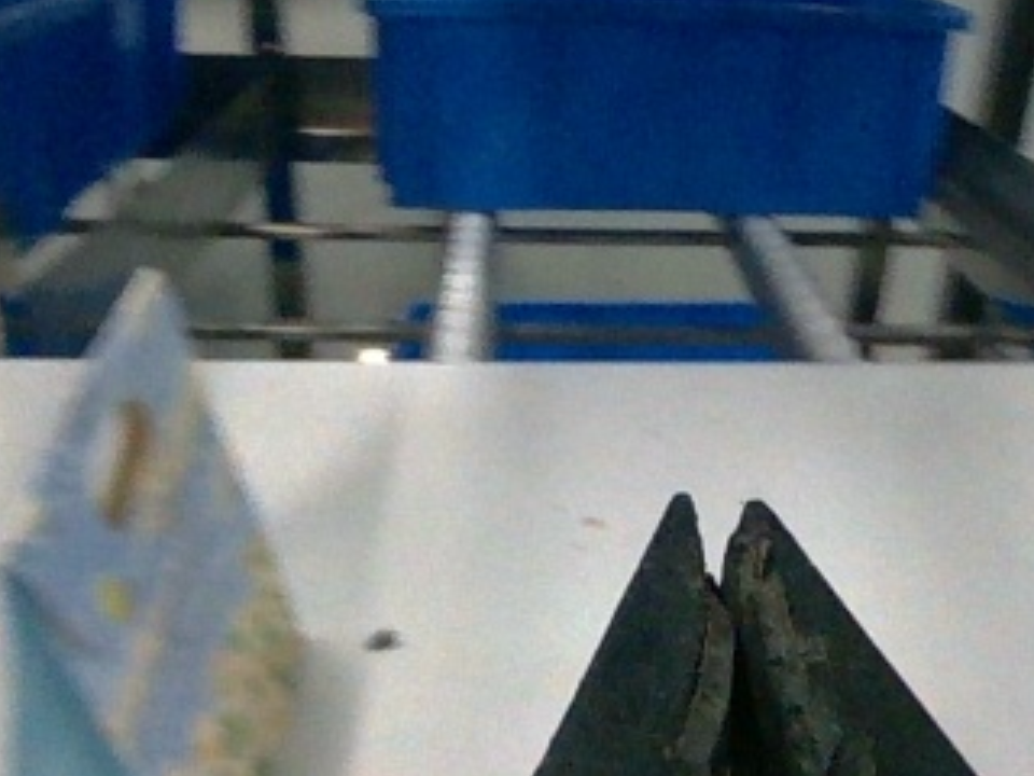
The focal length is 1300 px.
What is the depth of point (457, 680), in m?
0.440
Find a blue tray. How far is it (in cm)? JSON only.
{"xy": [534, 88], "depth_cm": 98.7}
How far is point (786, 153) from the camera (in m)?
1.012
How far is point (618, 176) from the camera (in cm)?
101.6
